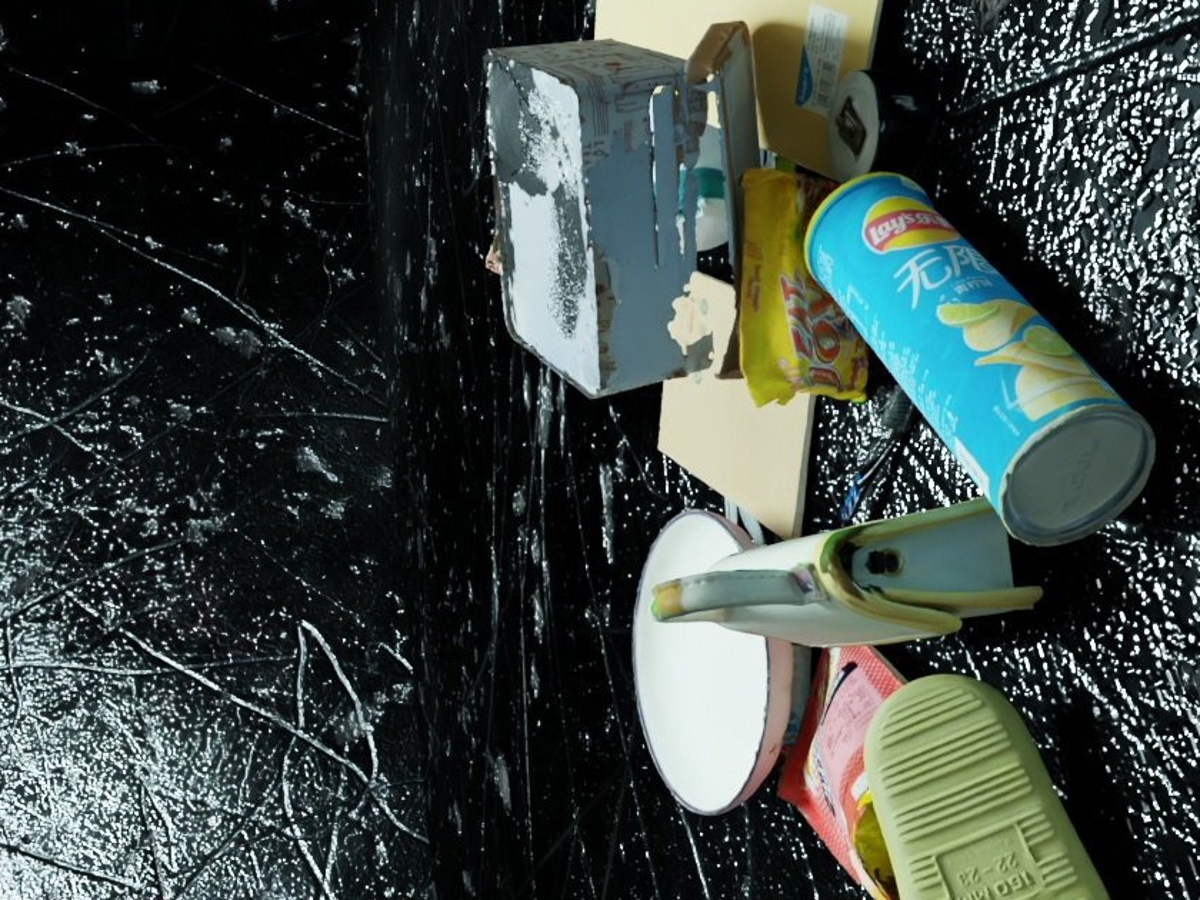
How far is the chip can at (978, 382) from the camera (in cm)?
59.6
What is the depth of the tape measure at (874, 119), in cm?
70.5
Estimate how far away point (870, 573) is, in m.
0.594
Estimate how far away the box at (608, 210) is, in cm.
73.7
